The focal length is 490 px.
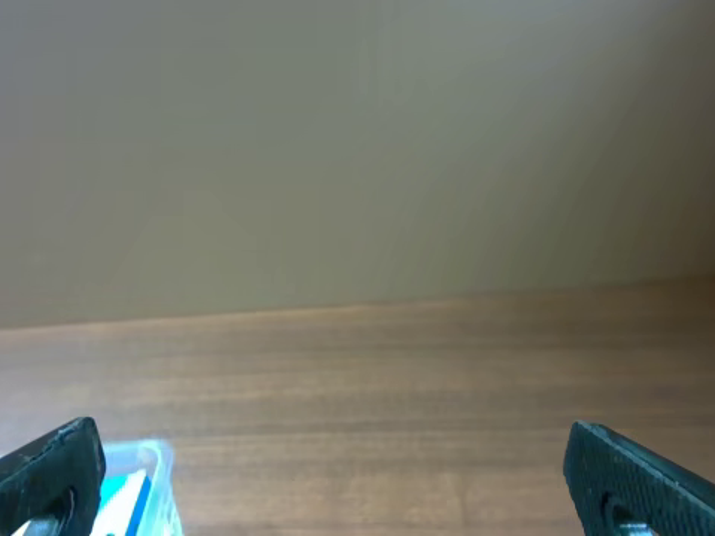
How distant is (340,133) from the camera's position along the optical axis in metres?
0.559

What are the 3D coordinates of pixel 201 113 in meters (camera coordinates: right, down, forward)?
(-0.178, -0.176, 0.547)

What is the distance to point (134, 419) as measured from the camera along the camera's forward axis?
1.657 ft

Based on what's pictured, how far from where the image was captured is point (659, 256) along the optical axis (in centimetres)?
64.3

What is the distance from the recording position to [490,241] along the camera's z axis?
0.628 m

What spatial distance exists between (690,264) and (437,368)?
39.1 centimetres

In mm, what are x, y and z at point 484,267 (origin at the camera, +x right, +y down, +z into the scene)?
(169, -1, 646)

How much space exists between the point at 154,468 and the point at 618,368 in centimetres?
46.0

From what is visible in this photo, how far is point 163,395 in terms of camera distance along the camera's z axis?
536 millimetres

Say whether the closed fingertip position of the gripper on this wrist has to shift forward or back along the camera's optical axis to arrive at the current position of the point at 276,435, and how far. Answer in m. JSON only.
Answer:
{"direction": "forward", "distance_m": 0.376}

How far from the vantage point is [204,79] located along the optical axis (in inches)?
20.83

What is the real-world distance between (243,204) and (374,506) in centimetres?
37.7

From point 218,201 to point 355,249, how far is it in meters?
0.183

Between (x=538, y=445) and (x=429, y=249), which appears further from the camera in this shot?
(x=429, y=249)

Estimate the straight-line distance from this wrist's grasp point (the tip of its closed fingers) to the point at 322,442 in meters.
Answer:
0.386

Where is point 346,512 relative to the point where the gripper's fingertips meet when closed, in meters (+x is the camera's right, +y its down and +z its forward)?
(-0.007, 0.163, 0.294)

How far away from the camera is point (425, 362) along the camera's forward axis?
1.809 ft

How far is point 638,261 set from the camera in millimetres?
645

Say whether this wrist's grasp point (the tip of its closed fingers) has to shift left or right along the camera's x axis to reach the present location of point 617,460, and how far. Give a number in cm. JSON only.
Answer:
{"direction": "right", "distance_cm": 4.5}

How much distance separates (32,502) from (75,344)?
2.167 ft

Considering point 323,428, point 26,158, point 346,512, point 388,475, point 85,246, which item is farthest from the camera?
point 85,246

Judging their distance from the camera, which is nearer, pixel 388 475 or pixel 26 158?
pixel 388 475

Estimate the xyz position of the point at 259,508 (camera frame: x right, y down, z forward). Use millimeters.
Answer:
(-81, 200, 399)

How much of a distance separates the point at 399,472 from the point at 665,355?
1.080 feet

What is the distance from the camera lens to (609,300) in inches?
24.98

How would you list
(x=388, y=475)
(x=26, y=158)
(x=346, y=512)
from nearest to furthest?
(x=346, y=512), (x=388, y=475), (x=26, y=158)

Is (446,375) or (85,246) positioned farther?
(85,246)
